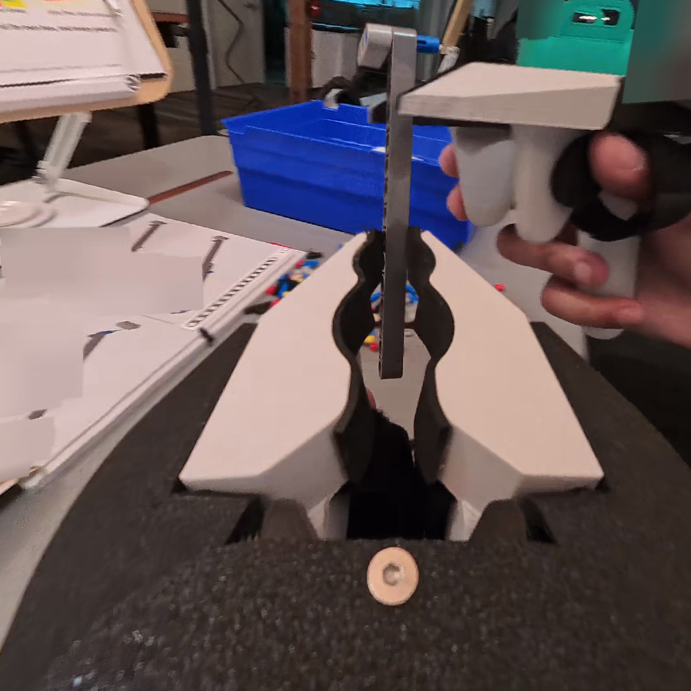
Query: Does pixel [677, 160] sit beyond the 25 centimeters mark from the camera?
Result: No.
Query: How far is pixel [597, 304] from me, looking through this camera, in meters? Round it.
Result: 0.18 meters.
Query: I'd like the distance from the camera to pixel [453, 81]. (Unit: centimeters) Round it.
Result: 12 centimeters.
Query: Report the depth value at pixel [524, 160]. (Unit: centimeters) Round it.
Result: 13 centimeters.
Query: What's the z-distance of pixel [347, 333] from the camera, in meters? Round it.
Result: 0.10 meters.
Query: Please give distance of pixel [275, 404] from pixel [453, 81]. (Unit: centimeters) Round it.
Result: 11 centimeters.
